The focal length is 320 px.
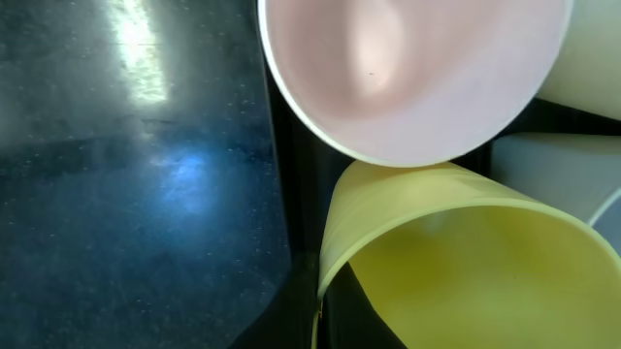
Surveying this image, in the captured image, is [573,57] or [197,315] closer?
[573,57]

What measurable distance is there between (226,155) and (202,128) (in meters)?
0.019

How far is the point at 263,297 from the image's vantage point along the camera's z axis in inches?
7.67

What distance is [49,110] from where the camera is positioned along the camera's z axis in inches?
6.04

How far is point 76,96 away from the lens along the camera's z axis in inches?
6.03

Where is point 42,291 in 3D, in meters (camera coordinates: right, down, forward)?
(-0.150, 0.067, 0.179)

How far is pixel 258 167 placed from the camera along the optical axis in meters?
0.172

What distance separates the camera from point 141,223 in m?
0.174

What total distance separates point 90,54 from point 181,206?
0.087m

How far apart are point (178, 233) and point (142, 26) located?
0.108m

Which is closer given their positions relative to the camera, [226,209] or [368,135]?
[368,135]

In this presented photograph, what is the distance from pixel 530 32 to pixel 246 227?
15.1cm

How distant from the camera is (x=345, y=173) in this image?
0.539 feet

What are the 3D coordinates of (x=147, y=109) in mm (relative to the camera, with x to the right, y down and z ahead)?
(-79, -34, 158)

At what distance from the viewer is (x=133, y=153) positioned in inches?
6.44

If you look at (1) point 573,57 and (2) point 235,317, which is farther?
(2) point 235,317

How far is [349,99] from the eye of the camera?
157 millimetres

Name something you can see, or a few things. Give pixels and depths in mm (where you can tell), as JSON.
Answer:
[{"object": "yellow cup", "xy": [465, 262]}, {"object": "pink cup", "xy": [408, 67], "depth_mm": 154}]
